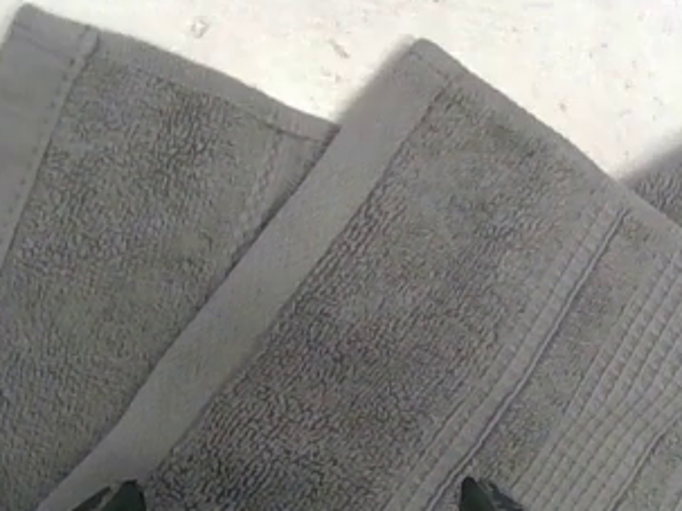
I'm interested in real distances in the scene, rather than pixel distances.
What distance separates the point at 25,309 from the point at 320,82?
0.287 feet

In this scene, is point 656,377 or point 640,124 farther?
point 640,124

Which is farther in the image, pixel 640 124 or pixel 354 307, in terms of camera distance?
pixel 640 124

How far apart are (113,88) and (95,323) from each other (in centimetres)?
5.3

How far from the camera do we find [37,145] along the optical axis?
7.73 inches

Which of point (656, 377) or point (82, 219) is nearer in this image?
point (82, 219)

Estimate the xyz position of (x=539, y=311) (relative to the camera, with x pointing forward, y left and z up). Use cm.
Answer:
(22.2, -5.0, -1.4)

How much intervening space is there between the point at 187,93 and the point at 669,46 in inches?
5.35

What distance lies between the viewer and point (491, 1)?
232 mm

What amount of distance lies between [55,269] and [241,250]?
43 mm

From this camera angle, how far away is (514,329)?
22.1 cm

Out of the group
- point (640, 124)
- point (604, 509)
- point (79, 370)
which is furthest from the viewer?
point (640, 124)

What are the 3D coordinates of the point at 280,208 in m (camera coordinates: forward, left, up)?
(0.216, 0.015, 0.011)

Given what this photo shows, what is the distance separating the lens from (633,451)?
22.2cm

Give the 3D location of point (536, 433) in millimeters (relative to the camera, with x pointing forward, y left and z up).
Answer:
(218, -49, -45)

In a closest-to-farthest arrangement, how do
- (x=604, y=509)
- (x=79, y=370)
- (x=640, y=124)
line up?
(x=79, y=370) < (x=604, y=509) < (x=640, y=124)

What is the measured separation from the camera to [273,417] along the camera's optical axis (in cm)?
21.3

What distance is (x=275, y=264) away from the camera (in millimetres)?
213

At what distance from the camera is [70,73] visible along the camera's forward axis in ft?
0.652

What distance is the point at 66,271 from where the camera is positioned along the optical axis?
0.198 metres

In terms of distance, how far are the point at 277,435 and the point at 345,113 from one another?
0.081 m

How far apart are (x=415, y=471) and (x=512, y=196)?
0.243 ft

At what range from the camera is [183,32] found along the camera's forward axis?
20.7 cm
